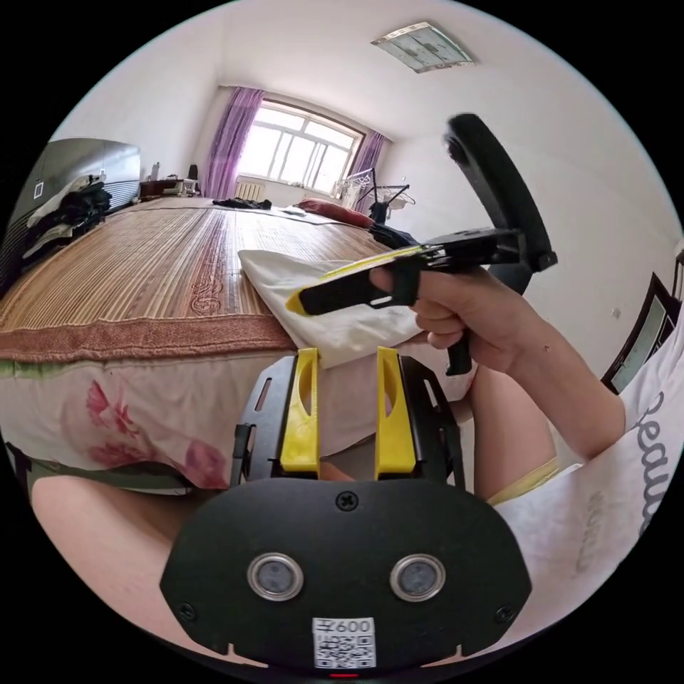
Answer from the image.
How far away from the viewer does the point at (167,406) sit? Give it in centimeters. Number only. 18.3
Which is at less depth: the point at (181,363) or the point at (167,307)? point at (181,363)
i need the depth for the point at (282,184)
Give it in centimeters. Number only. 336.4
